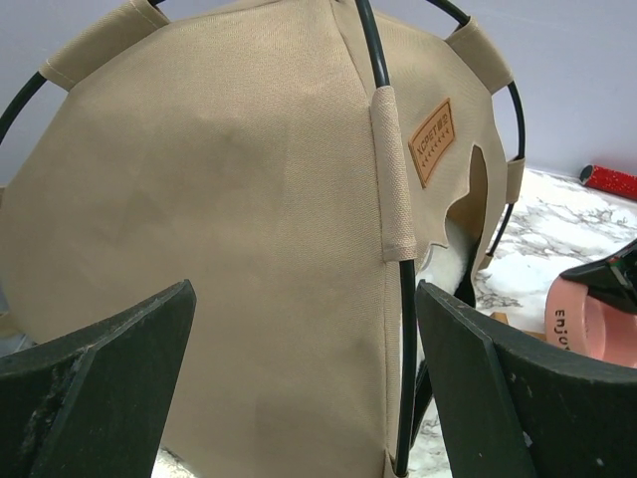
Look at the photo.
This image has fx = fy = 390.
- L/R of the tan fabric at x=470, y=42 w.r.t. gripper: right
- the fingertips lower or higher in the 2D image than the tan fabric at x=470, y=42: lower
